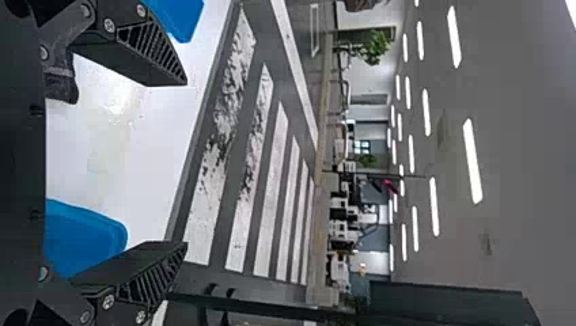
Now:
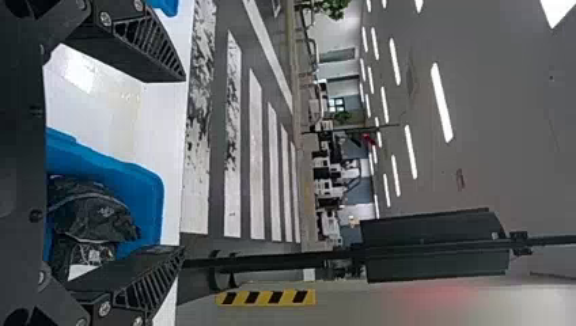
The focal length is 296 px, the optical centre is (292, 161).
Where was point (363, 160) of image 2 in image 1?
[382, 207]
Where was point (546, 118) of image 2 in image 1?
out of view
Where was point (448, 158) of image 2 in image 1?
[475, 219]
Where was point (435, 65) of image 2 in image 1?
[468, 121]
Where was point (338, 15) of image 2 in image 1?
[375, 61]
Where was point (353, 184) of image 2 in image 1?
[370, 229]
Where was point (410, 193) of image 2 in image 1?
[430, 250]
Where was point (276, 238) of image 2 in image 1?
[280, 277]
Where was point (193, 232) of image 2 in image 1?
[193, 262]
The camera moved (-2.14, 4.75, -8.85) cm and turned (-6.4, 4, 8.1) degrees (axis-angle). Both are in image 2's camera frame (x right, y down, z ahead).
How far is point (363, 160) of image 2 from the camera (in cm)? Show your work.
Same point in image 1: (382, 207)
Lens distortion: small
Without the rotation = (382, 207) rotated by (6.4, -4, -8.1) degrees = (362, 162)
Parallax in y = 162 - 160 = 2 px, too small to triangulate
Estimated depth ≈ 788.8 cm
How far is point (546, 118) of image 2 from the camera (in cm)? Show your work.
Same point in image 1: out of view, so can't triangulate
Estimated depth ≈ 229.4 cm
